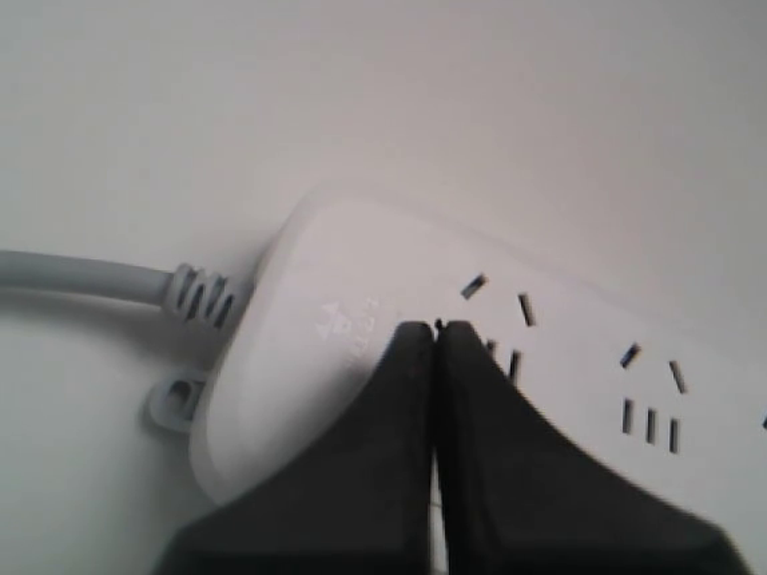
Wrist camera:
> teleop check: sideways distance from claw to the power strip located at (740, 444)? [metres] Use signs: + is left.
-0.078
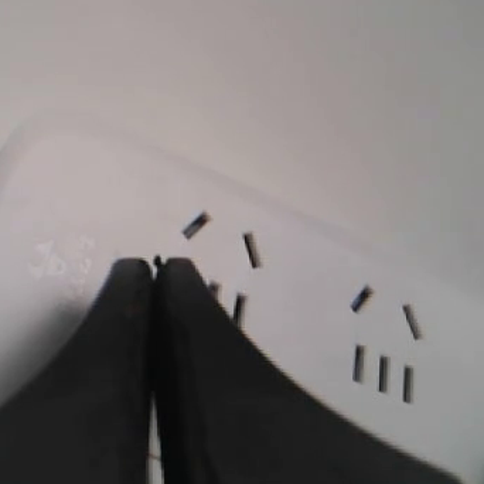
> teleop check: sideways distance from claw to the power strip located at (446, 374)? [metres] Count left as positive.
-0.068
